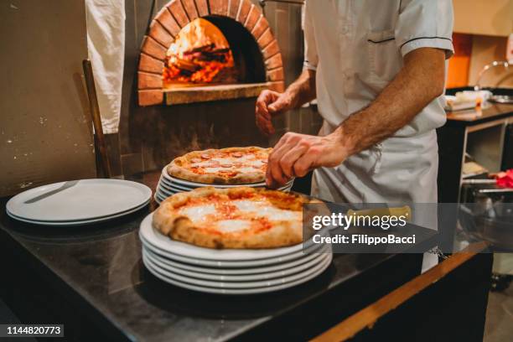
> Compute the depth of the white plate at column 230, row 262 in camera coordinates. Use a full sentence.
Measured from the camera, the white plate at column 230, row 262 is 1.12 m away.
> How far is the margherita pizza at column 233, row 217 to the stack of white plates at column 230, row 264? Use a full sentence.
distance from the margherita pizza at column 233, row 217 to the stack of white plates at column 230, row 264 is roughly 0.21 m
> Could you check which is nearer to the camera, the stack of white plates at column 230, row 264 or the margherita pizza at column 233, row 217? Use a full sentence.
In the depth comparison of the stack of white plates at column 230, row 264 and the margherita pizza at column 233, row 217, the closer one is the stack of white plates.
